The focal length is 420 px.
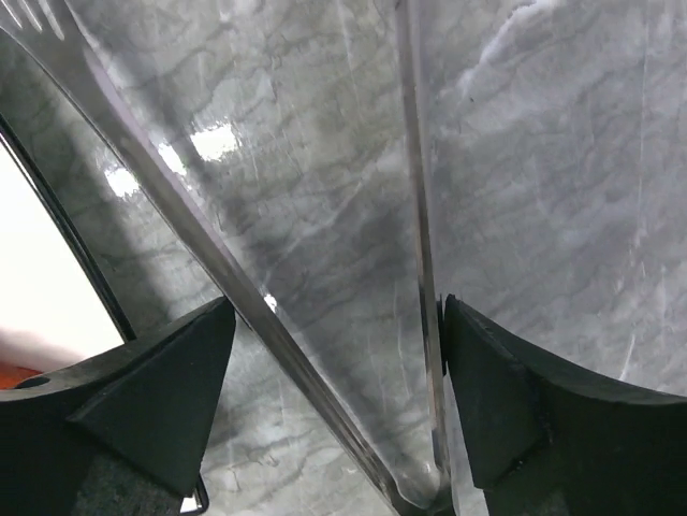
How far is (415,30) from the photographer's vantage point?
132 millimetres

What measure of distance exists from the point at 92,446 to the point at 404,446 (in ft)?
0.437

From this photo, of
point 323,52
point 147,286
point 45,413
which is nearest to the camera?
point 45,413

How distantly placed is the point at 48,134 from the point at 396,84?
0.379 feet

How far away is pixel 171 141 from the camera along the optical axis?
139mm

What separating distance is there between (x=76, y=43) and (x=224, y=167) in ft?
0.188

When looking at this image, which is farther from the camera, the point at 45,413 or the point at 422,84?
the point at 422,84

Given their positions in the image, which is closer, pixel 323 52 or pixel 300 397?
pixel 323 52

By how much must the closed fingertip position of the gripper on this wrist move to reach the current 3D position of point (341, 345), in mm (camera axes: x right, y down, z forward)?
(2, 16, 13)

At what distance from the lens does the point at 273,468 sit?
0.178 m

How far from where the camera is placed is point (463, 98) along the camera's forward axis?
0.138 metres

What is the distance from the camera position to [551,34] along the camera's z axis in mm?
133

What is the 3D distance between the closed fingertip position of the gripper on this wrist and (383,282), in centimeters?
2.0

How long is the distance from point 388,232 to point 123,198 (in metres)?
0.092

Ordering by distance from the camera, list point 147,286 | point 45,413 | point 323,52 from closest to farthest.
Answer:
1. point 45,413
2. point 323,52
3. point 147,286

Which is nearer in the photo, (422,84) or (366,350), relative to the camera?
(422,84)

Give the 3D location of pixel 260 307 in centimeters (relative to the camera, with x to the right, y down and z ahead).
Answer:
(-3.4, 1.9, 15.7)

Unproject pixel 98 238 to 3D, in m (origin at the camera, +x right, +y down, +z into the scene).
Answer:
(-0.089, -0.006, 0.148)

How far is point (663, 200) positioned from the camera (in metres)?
0.149

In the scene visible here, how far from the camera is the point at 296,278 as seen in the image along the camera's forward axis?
0.154 meters

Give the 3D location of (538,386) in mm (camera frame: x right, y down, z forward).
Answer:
(33, 23, 75)

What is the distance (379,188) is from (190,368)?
0.082 m

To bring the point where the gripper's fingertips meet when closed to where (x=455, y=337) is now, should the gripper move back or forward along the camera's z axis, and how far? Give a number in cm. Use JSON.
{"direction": "back", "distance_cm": 1.8}

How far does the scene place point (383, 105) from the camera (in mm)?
138

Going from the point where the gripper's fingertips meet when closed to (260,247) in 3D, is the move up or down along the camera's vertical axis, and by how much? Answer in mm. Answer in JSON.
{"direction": "up", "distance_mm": 21}

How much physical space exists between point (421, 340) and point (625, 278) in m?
0.080

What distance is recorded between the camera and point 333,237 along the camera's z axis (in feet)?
0.492
